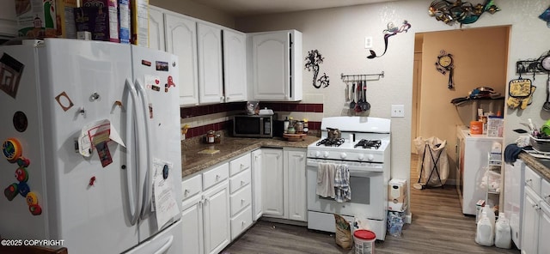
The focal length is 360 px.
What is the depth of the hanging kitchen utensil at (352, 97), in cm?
379.2
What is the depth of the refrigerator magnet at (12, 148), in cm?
146.2
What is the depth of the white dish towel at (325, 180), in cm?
325.8
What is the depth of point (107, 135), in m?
1.532
